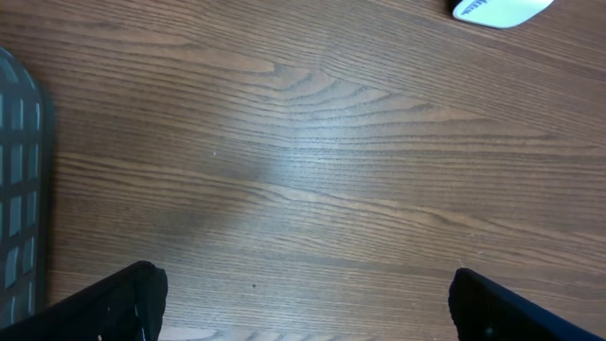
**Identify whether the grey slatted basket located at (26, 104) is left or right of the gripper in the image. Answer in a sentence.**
Compared with the jaws, the grey slatted basket located at (26, 104) is off to the left.

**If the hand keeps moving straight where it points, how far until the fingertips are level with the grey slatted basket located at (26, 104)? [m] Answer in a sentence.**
The approach depth from the fingertips to the grey slatted basket located at (26, 104) is about 0.149 m.

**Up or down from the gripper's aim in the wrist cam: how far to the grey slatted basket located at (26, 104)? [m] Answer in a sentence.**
In the tool frame, the up-or-down offset from the tool line to the grey slatted basket located at (26, 104) is 0.018 m up.

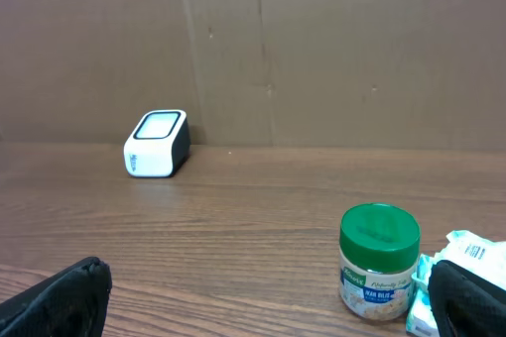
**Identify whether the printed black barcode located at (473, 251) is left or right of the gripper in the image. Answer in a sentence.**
Compared with the jaws, the printed black barcode located at (473, 251) is off to the right.

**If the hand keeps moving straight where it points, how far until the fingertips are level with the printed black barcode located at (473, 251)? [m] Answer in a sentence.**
The approach depth from the fingertips to the printed black barcode located at (473, 251) is about 0.138 m.

